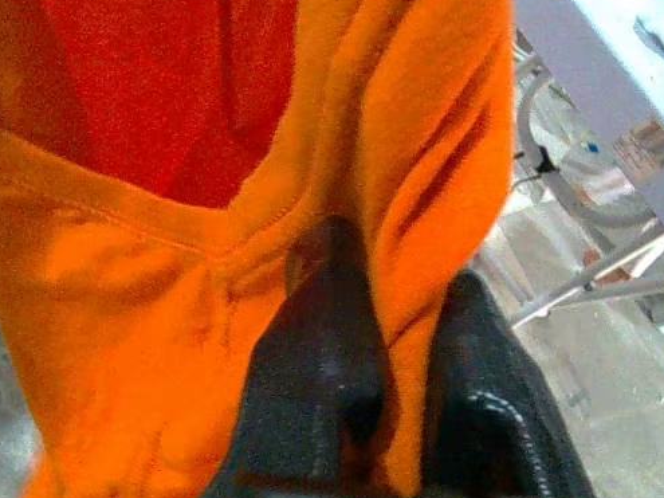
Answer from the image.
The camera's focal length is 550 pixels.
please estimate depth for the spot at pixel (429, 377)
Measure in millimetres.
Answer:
approximately 63 mm
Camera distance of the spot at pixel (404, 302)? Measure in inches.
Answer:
approximately 2.5 in
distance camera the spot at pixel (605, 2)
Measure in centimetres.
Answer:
approximately 37.2 cm
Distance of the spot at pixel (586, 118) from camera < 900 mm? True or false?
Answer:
true
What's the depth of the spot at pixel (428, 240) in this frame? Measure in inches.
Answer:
approximately 2.5 in
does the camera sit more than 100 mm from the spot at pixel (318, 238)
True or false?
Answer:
false
